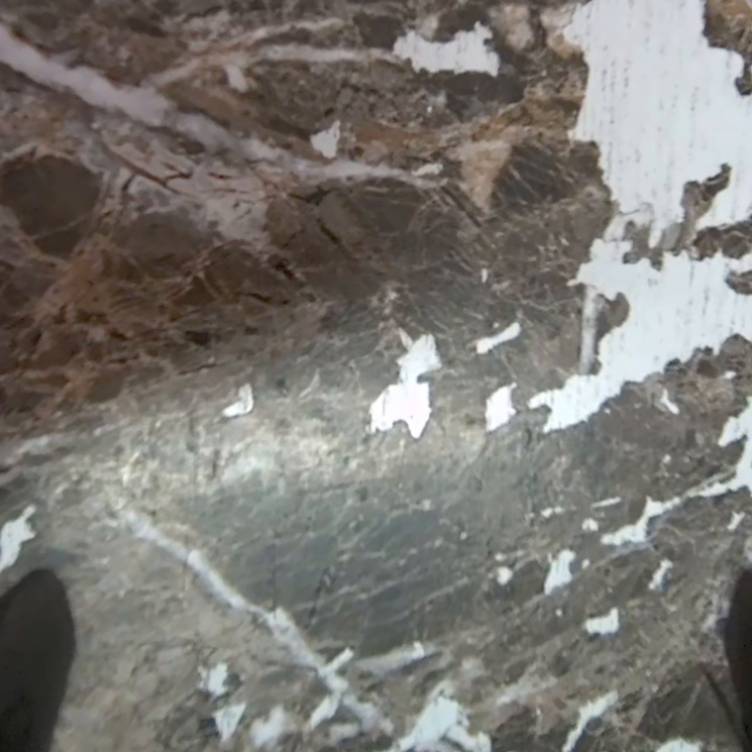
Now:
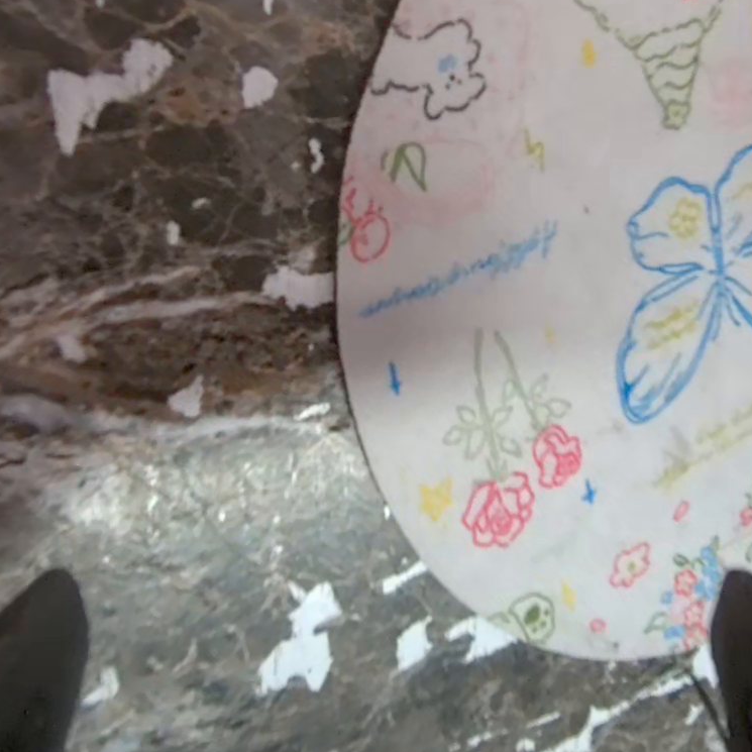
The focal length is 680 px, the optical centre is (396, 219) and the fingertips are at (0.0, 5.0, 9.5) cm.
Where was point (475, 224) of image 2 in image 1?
[562, 19]
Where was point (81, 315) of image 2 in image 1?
[246, 48]
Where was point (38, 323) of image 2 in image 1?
[211, 50]
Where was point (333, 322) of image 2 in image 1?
[449, 89]
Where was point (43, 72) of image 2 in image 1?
out of view
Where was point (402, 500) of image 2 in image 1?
[497, 267]
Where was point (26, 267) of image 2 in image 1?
out of view
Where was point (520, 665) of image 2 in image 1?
[589, 445]
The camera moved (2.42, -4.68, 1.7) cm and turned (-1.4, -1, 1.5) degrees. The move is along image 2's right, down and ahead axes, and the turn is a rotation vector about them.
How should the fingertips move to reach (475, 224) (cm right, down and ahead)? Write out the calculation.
Match in image 1: (562, 19)
Lens distortion: small
With the camera's turn undone = (562, 19) rotated by (1.4, 1, -1.5) degrees = (570, -5)
Parallax in y = -5 - 224 = -229 px
Pixels from centre = -5 - 219 = -224 px
Depth = (focal length * move down - pixels from centre * move ahead) / parallax = (680 * (-4.68) - (-224) * 1.7) / (-229) = (-3182.4 - (-380.8)) / (-229) = -2801.6 / (-229) = 12.2 cm
Right of the camera = (x - centre x) * depth / focal length = (475 - 396) * 12.2 / 680 = 1.4 cm
Down from the camera = (y - centre y) * depth / focal length = (224 - 219) * 12.2 / 680 = 0.1 cm
From the fingertips = (right, down, depth) - fingertips = (1.4, 0.1, 12.2) - (0.0, 5.0, 9.5) = (1.4, -4.9, 2.7) cm
Would the fingertips close on that exact spot? no
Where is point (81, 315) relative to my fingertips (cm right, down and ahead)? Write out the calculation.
Match in image 1: (246, 48)
Lens distortion: small
With the camera's turn undone = (246, 48) rotated by (1.4, 1, -1.5) degrees = (253, 35)
Parallax in y = 35 - 315 = -280 px
Pixels from centre = 35 - 219 = -184 px
Depth = (focal length * move down - pixels from centre * move ahead) / parallax = (680 * (-4.68) - (-184) * 1.7) / (-280) = (-3182.4 - (-312.8)) / (-280) = -2869.6 / (-280) = 10.2 cm
Right of the camera = (x - centre x) * depth / focal length = (81 - 396) * 10.2 / 680 = -4.7 cm
Down from the camera = (y - centre y) * depth / focal length = (315 - 219) * 10.2 / 680 = 1.4 cm
From the fingertips = (right, down, depth) - fingertips = (-4.7, 1.4, 10.2) - (0.0, 5.0, 9.5) = (-4.7, -3.6, 0.7) cm
Would the fingertips close on that exact spot? no
